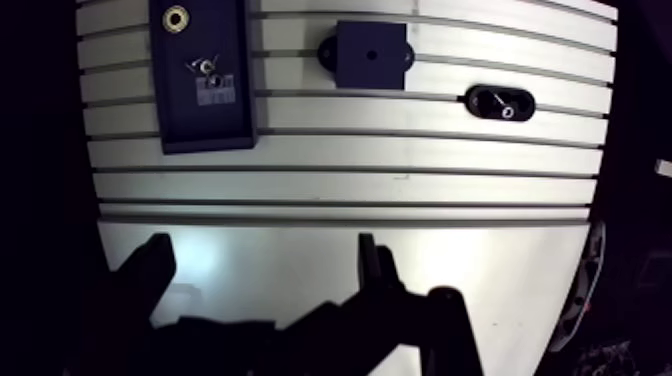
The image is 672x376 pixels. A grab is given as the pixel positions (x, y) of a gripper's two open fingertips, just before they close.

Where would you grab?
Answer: [[504, 130], [507, 82]]

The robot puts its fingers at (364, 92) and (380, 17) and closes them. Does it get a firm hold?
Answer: Yes

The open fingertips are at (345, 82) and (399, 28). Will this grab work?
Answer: No

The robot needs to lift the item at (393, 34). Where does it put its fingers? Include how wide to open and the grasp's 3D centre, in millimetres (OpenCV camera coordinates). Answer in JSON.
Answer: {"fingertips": [[329, 53], [408, 55]], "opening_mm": 90, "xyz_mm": [42, -163, 413]}

